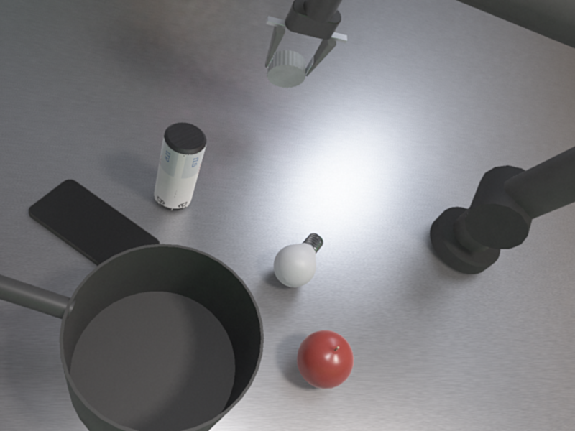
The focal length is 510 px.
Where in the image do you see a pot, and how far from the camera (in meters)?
(153,339), 0.610 meters

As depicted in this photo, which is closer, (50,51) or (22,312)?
(22,312)

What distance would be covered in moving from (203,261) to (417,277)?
371 mm

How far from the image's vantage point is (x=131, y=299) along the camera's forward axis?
0.629 metres

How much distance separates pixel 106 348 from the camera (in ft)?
1.929

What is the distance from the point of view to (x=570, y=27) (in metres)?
0.519

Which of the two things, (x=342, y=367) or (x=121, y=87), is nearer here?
(x=342, y=367)

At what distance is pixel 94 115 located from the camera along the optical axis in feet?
2.540

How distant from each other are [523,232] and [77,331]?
1.976ft

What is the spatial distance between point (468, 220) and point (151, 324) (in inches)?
18.73

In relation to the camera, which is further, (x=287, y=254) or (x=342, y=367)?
(x=287, y=254)

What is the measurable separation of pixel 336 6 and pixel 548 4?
0.247 metres

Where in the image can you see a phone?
(88,223)

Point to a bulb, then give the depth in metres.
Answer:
(297, 261), 0.672 metres

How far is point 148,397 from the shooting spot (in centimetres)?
57.2

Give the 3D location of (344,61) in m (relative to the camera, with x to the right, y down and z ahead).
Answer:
(0.119, -0.321, 1.051)

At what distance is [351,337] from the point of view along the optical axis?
2.295 feet

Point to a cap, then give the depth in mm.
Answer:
[287, 69], 776 mm

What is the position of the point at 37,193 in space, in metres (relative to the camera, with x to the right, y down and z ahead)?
(-0.333, -0.029, 0.673)

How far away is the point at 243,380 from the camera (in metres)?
0.556

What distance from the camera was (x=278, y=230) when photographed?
0.761 m
